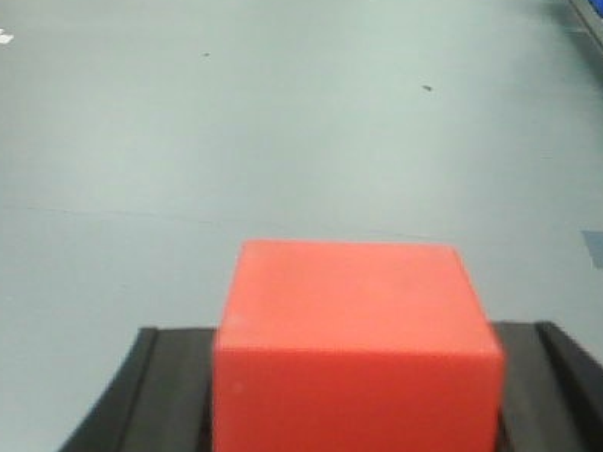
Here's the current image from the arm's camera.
point (12, 446) depth (from camera): 4 ft
point (432, 235) depth (from camera): 6 ft
point (582, 290) depth (from camera): 5 ft
point (333, 119) depth (from camera): 7 ft
